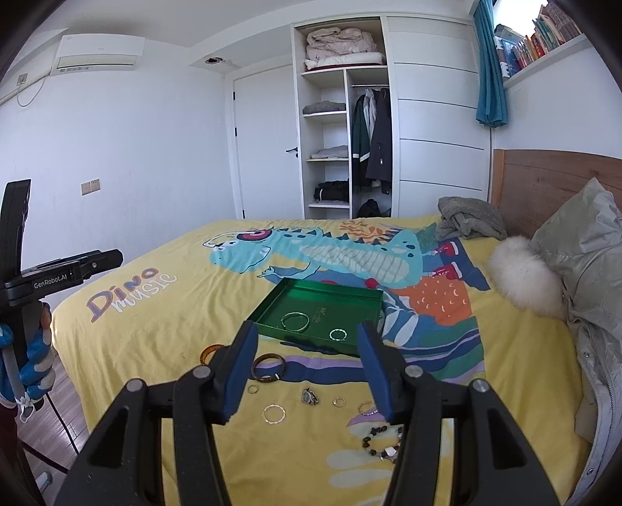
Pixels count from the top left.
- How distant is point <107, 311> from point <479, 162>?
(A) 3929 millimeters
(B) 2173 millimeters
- (B)
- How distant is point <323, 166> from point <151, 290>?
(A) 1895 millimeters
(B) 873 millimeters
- (A)
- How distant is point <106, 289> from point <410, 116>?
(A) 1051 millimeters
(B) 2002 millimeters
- (B)
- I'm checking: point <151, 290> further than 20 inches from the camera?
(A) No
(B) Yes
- (B)
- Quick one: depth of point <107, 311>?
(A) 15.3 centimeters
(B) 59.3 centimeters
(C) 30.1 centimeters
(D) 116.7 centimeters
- (B)
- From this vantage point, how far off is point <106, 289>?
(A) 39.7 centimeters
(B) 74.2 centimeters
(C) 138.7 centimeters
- (B)
